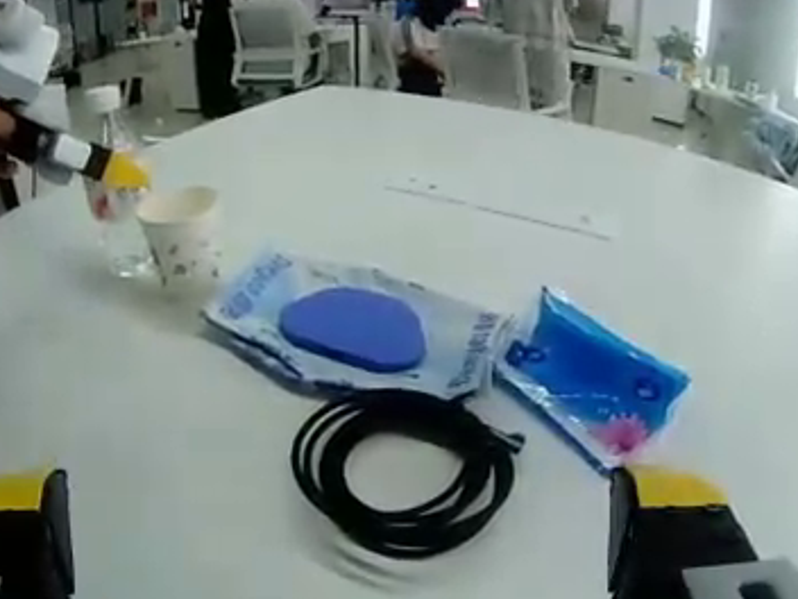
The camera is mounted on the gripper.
Query: If I want to set a napkin beside the blue disc on the side facing the paper cup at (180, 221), which side of the blue disc is that in the image, left or right? Answer in JSON.
Result: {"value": "left"}
Query: If you stood where the camera is, facing the same way, which way, left or right, would you turn your head to look straight at the paper cup? Answer in JSON.
Result: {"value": "left"}
Query: After turning the picture upside down, would the blue tissue pack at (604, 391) end up nearer the top edge than the paper cup? Answer in JSON.
Result: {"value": "yes"}
Query: Suppose the blue disc is moved to where the blue tissue pack now sits. Which way does it go in the image, right or left? Answer in JSON.
Result: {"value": "right"}
Query: Which side of the image centre has room free of the blue tissue pack, right or left? Answer in JSON.
Result: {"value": "left"}
